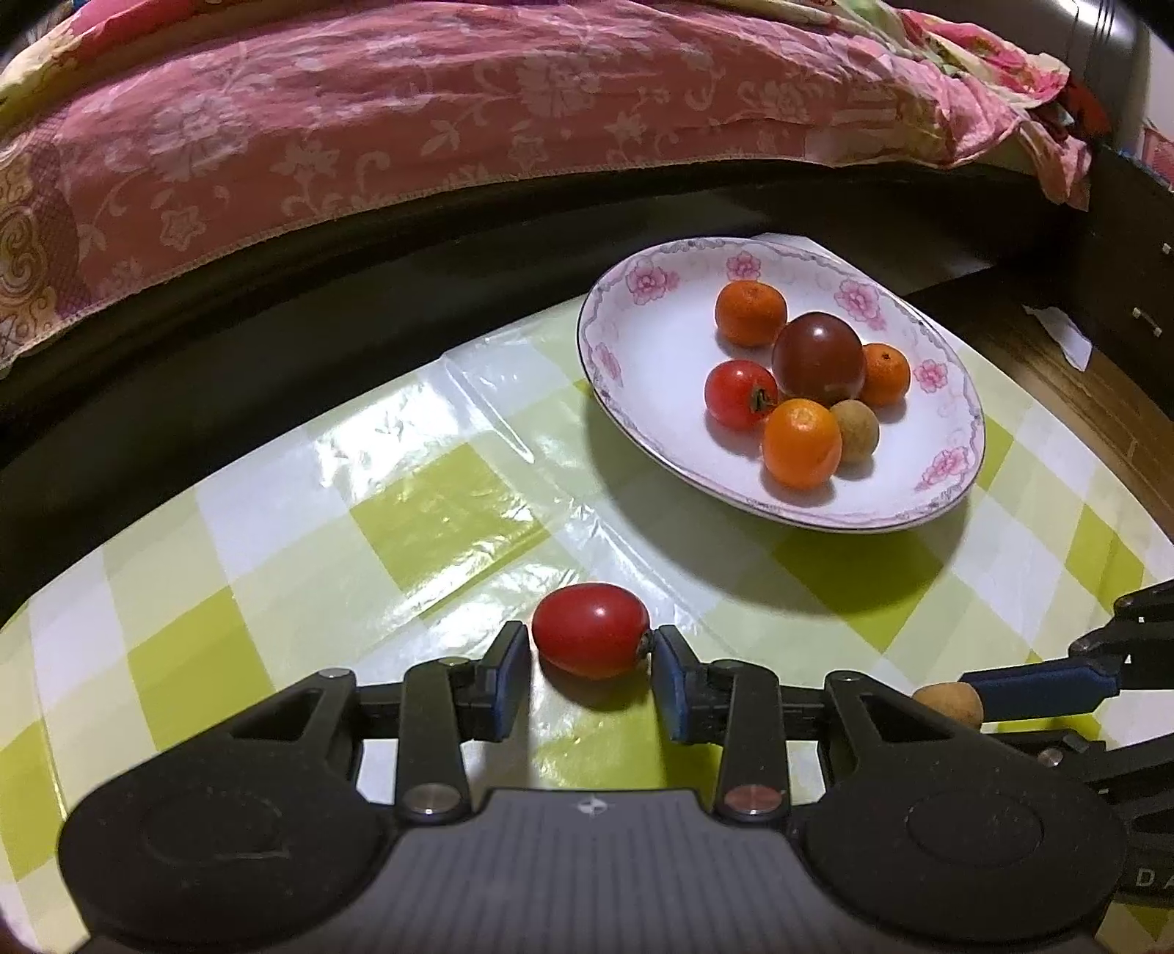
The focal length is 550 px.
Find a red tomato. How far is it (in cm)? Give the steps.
Location: (588, 627)
Edge pixels: (536, 609), (639, 645)
Size in pixels = sqrt((639 - 536)^2 + (645 - 609)^2) = 109 px
Physical size: about 3.1 cm
Depth = focal length * physical size / size in pixels = 550 * 3.1 / 109 = 15.6 cm
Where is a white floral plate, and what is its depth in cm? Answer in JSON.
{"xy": [650, 346], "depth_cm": 23.7}
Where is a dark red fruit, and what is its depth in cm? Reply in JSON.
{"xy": [817, 359], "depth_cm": 20.1}
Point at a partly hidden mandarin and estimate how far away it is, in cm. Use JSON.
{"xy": [800, 435], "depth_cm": 17.9}
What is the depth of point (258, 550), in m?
0.178
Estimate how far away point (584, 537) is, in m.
0.192
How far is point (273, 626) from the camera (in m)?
0.162
